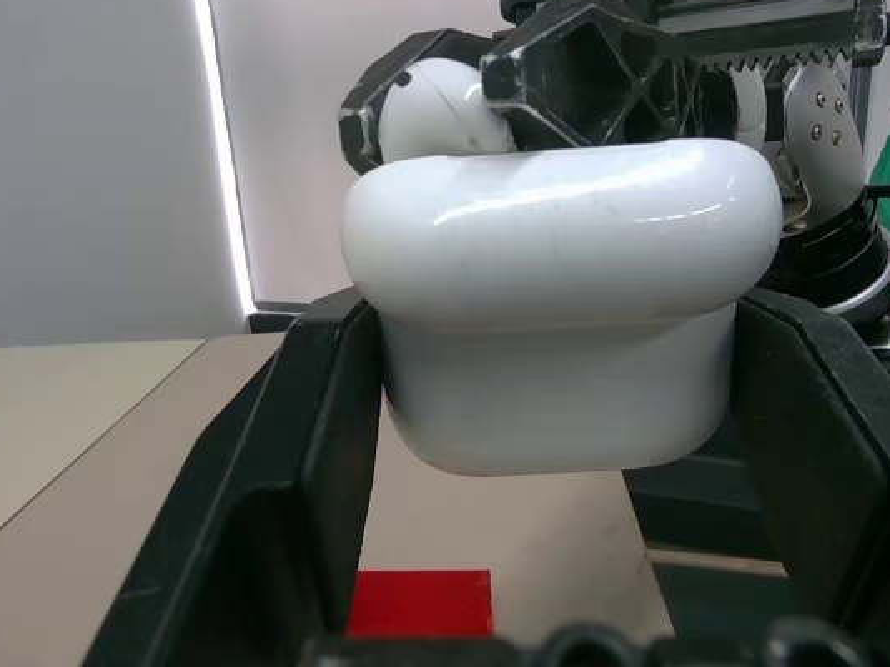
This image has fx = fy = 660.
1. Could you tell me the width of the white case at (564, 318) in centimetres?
4.4 cm
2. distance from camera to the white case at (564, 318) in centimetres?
7.6 cm
